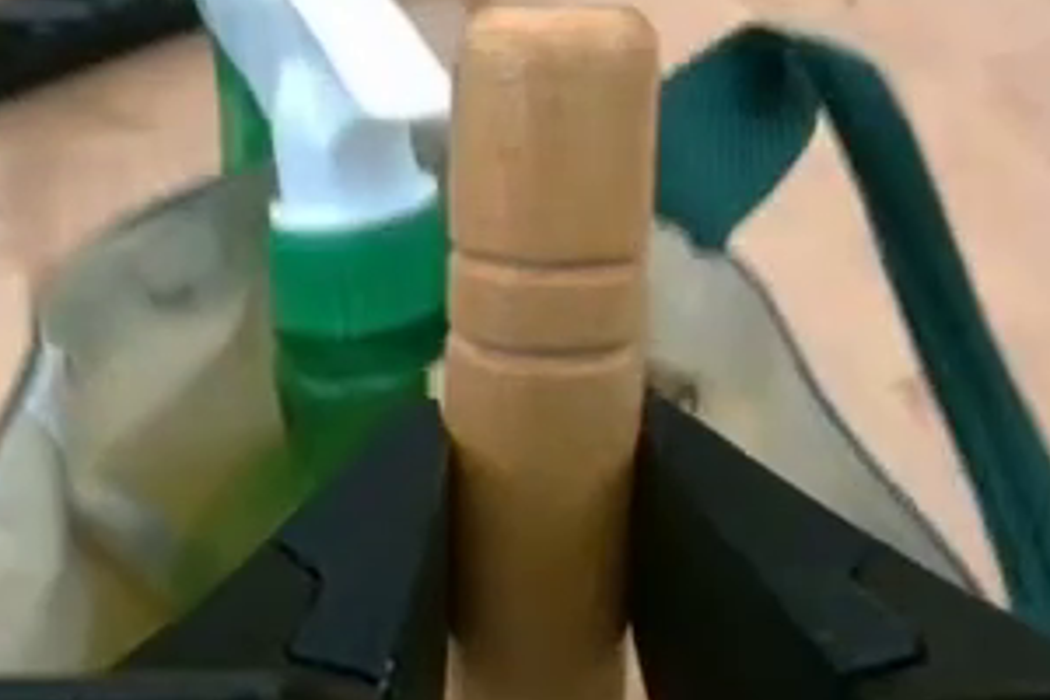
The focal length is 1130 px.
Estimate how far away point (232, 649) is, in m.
0.061
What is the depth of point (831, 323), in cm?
31.8
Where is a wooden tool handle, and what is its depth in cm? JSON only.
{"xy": [544, 281], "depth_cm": 8.6}
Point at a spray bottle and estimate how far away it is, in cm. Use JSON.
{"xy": [323, 141], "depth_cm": 16.1}
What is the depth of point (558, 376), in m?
0.088
